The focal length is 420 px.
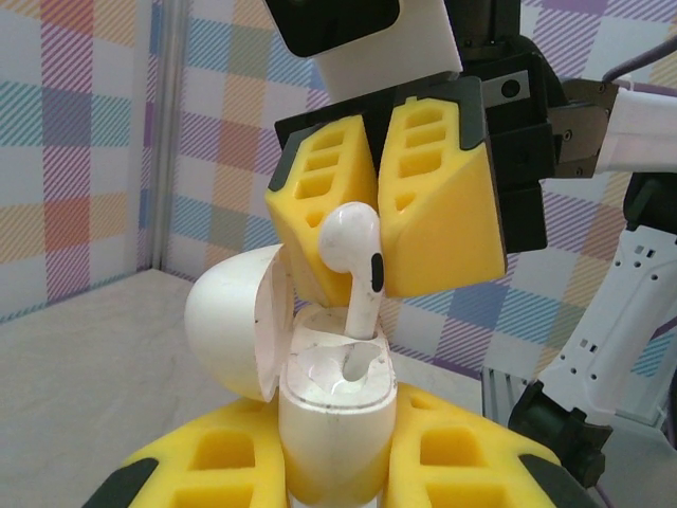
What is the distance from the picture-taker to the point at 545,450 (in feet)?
0.205

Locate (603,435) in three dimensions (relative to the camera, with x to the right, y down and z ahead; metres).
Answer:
(0.268, 0.178, 0.406)

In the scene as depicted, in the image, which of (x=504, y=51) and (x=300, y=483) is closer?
(x=300, y=483)

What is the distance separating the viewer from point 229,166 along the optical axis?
855 millimetres

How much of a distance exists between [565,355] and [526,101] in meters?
0.362

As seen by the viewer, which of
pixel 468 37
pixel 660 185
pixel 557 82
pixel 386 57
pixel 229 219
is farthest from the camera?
pixel 229 219

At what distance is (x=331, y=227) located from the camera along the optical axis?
74mm

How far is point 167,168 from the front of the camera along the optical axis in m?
0.876

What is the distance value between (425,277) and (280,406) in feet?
0.134

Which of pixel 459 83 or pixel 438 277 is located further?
pixel 459 83

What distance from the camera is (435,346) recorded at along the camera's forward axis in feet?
2.632

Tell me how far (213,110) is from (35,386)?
57.6 centimetres

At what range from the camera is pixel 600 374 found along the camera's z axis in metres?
0.392

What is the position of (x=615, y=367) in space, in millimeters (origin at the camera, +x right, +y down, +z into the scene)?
(268, 106, 389)

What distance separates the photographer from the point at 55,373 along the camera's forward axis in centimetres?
53.5

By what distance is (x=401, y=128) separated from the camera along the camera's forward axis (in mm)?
112

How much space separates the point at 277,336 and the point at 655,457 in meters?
0.786

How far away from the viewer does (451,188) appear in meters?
0.087

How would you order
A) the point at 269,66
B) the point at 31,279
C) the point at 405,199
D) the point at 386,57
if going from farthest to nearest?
the point at 269,66 > the point at 31,279 > the point at 386,57 > the point at 405,199

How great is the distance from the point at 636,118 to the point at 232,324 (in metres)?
0.317

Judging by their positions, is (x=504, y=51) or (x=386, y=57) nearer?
(x=386, y=57)

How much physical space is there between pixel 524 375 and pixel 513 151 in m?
0.734

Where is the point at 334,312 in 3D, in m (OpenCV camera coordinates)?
(0.000, 0.012, 0.087)
